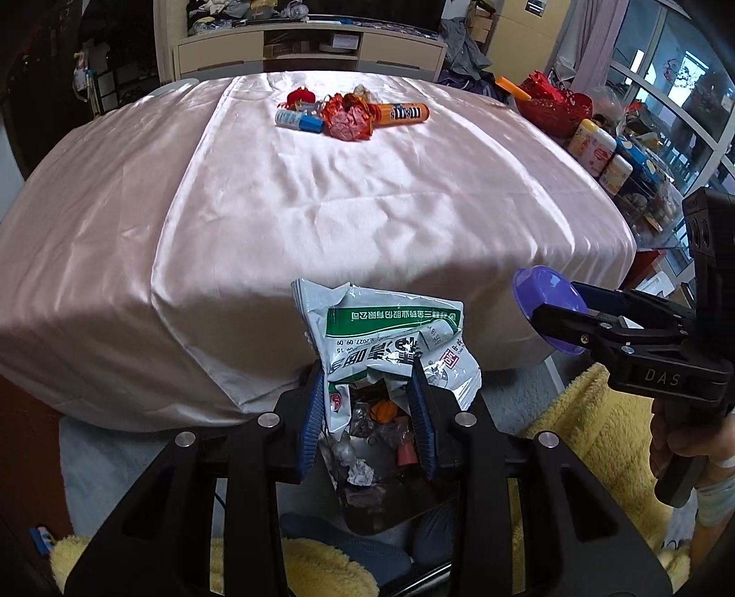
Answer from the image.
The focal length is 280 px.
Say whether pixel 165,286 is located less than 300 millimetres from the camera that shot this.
Yes
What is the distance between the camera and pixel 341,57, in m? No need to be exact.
1.14 metres
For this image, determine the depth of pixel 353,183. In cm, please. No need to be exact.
22 centimetres
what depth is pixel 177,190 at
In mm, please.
184 millimetres
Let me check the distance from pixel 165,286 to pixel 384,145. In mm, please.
248 millimetres
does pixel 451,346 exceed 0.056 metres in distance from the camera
Yes
